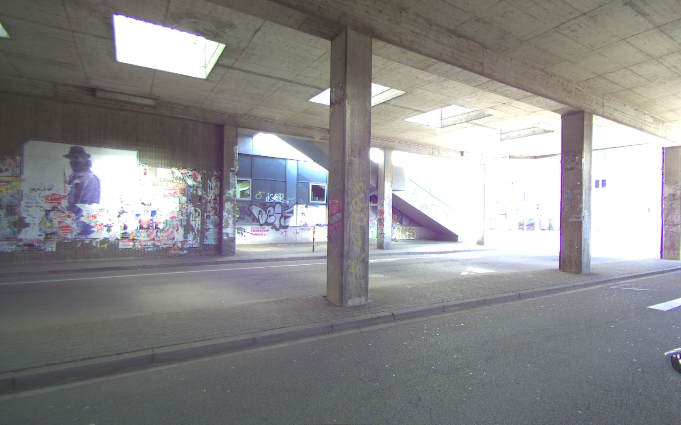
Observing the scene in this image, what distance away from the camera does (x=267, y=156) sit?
55.3 ft

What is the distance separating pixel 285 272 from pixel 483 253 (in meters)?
8.82

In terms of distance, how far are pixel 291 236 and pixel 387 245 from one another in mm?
4874

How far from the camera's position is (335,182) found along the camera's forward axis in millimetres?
5375

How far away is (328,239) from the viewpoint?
18.1 ft

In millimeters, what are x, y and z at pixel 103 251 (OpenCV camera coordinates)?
(-7252, 1056, 10564)

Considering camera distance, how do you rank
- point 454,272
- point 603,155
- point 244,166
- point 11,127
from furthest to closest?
point 603,155
point 244,166
point 11,127
point 454,272

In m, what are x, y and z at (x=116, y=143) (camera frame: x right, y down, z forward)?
(-6.96, -2.10, 10.71)

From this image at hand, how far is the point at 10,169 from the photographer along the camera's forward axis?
9477 mm

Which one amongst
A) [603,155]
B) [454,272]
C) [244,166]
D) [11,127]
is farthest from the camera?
[603,155]

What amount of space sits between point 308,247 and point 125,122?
7.67m

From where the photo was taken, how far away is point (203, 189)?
12075 millimetres

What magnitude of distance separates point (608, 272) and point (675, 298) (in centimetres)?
220

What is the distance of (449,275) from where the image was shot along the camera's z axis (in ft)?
26.0

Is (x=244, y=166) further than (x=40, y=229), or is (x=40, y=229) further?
(x=244, y=166)

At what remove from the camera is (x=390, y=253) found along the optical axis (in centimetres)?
1393

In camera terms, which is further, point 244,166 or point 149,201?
point 244,166

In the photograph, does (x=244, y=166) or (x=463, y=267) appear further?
(x=244, y=166)

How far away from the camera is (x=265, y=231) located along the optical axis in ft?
55.2

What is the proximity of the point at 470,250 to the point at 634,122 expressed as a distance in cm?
740

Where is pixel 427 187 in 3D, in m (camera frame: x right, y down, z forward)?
(5.44, -1.73, 22.39)

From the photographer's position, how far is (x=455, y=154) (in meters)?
18.5

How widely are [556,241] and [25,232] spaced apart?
14626 mm
